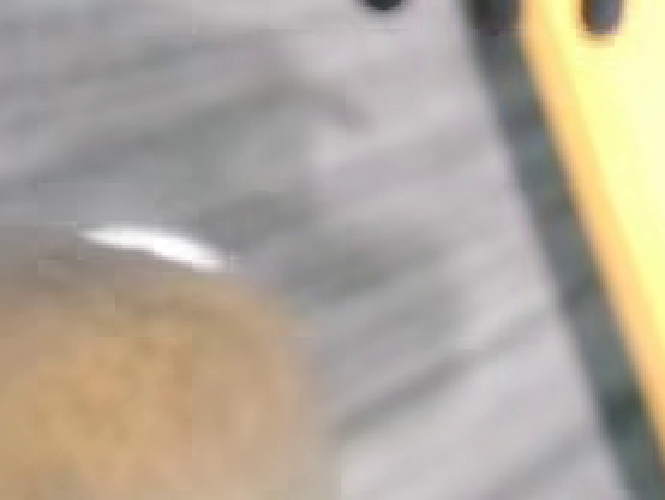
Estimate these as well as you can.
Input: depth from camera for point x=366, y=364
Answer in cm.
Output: I'd estimate 55.2 centimeters.
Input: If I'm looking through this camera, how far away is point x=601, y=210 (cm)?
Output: Somewhere near 44.1 centimeters.
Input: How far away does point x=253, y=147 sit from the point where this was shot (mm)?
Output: The depth is 541 millimeters.
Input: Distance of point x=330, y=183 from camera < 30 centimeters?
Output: Nope.
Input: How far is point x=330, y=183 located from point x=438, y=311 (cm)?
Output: Just about 12.9 centimeters.
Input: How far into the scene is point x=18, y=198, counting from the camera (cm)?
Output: I'd estimate 50.4 centimeters.
